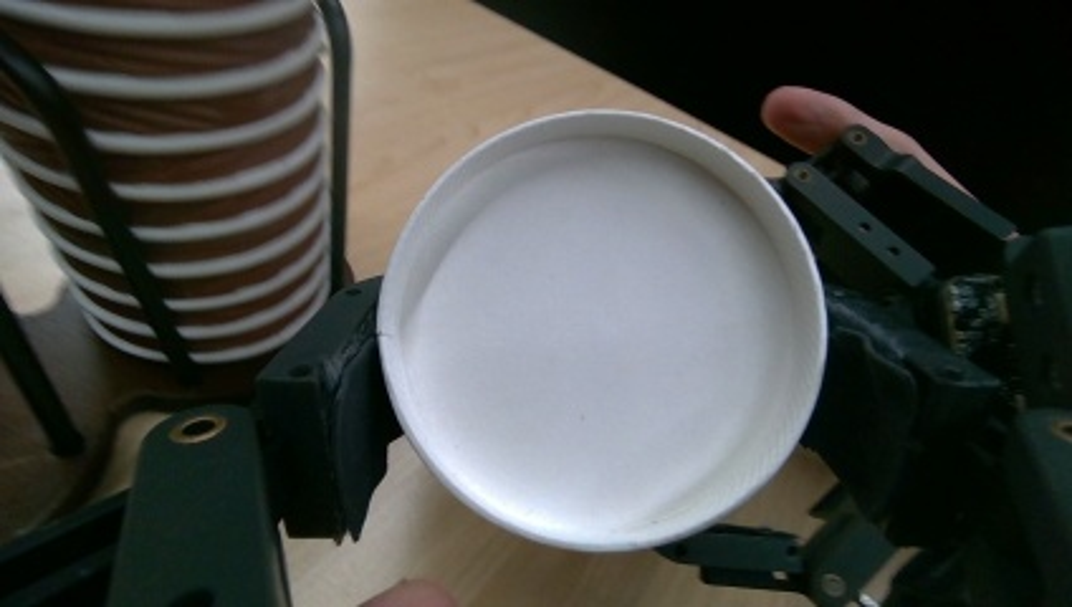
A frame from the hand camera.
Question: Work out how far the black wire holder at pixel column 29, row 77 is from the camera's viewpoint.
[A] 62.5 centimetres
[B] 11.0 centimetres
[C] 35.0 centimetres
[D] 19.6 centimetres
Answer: [B] 11.0 centimetres

